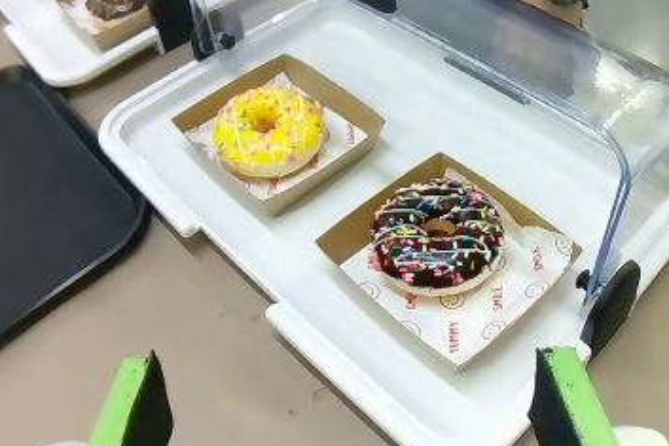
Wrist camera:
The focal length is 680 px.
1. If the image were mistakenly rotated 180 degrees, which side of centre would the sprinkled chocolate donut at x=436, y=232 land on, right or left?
Left
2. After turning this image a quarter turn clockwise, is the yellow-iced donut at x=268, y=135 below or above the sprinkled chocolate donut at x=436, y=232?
Above
